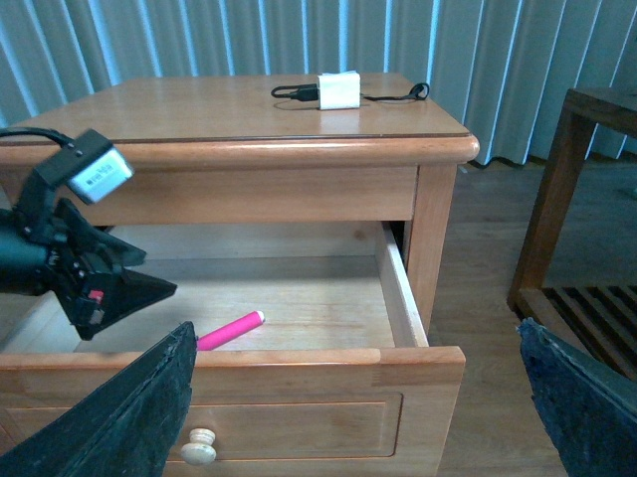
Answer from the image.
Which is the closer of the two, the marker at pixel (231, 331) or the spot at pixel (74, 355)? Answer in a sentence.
The spot at pixel (74, 355) is nearer.
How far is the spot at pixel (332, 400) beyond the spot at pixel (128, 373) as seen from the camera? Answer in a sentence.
It's 7.8 inches farther away.
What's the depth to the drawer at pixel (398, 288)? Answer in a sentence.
The depth is 14.9 inches.
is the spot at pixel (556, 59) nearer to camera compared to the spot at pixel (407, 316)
no
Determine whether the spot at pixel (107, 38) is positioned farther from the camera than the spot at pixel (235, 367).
yes
